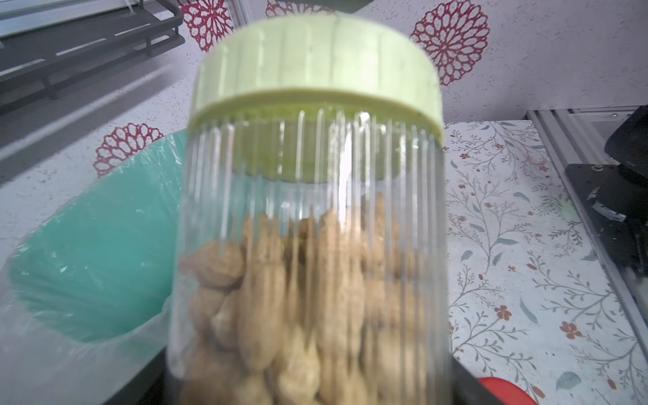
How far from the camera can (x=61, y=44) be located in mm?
315

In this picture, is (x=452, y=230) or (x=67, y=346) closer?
(x=67, y=346)

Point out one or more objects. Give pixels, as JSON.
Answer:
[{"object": "jar", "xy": [307, 245]}]

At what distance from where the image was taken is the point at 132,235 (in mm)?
245

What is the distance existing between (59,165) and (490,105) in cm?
92.1

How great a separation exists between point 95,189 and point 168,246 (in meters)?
0.091

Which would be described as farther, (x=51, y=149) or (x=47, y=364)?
(x=51, y=149)

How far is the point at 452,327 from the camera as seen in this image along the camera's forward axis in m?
0.301

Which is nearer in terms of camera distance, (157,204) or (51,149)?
(157,204)

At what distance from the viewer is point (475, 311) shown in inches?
12.12

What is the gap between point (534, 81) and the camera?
0.529 meters

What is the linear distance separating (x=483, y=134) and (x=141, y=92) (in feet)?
2.545

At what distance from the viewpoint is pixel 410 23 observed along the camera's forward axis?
1.768 ft

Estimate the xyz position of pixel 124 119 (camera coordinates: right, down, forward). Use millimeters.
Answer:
(-361, -150, 447)

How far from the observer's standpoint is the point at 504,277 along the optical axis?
329 mm

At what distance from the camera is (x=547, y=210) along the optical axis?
38.3cm

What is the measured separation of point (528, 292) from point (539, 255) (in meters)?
0.067

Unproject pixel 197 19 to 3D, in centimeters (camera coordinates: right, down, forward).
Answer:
(-27.7, -42.7, 56.9)
